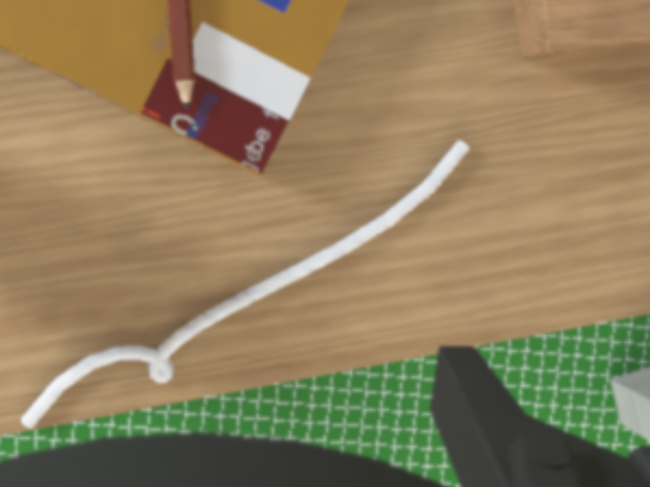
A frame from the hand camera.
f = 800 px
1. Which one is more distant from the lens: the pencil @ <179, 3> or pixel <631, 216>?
pixel <631, 216>
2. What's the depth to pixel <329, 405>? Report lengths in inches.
~16.4 inches
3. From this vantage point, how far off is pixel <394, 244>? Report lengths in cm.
~41.3 centimeters
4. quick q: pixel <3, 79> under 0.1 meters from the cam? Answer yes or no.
no
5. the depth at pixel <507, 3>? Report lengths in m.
~0.409 meters
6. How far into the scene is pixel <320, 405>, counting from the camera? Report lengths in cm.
~41.6 centimeters
